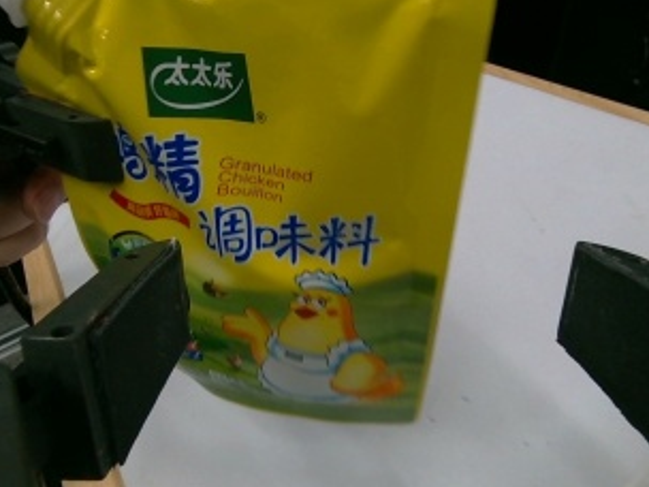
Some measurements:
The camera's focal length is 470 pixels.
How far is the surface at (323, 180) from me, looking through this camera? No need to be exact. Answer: 14 centimeters.
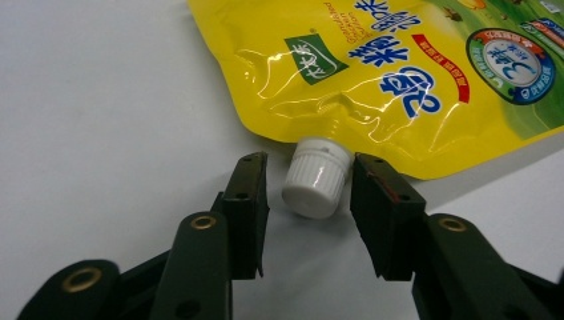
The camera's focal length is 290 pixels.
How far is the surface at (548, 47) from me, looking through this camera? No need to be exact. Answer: 14 centimeters.
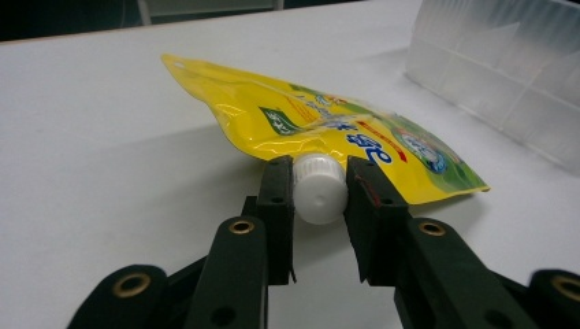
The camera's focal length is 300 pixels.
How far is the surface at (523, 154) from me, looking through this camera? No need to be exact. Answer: 28 centimeters.
